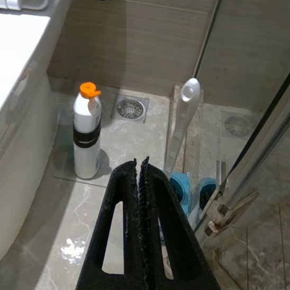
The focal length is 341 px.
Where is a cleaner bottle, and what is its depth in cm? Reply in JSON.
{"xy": [86, 138], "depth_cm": 73.5}
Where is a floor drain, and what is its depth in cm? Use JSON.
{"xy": [129, 108], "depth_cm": 101.3}
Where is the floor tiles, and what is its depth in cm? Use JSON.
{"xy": [59, 222], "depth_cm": 80.5}
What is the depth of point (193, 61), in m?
0.923
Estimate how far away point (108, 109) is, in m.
1.007
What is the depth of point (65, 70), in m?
1.034
